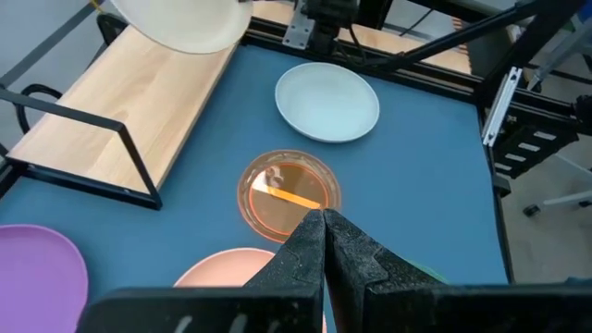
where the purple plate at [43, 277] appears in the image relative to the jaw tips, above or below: below
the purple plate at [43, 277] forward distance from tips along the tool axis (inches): 7.5
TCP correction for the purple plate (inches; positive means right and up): (-12.3, -7.3)
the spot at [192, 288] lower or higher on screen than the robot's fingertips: lower
